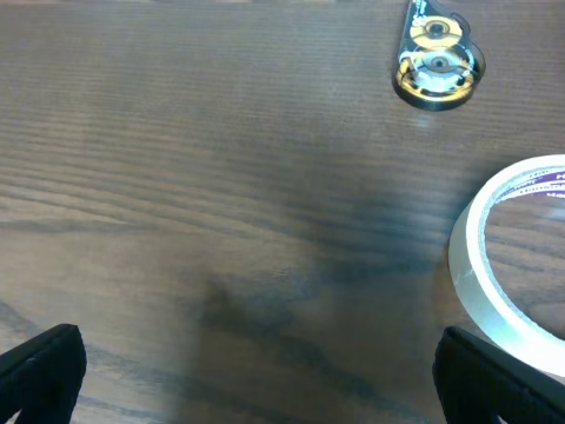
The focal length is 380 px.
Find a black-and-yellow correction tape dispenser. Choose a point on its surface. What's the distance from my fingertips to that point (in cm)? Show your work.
Where the fingertips would meet: pixel (253, 347), depth ≈ 9.5 cm
Black-and-yellow correction tape dispenser: pixel (439, 58), depth ≈ 21.3 cm
Forward = object depth - fingertip depth = 21.3 - 9.5 = 11.8 cm
Right of the fingertips ≈ 10.4 cm
Down from the fingertips ≈ -12.0 cm
Distance = √(forward² + right² + down²) = √(11.8² + 10.4² + (-12.0)²) = 19.8 cm
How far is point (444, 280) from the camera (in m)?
0.173
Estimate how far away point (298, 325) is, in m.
0.174
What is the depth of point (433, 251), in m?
0.180
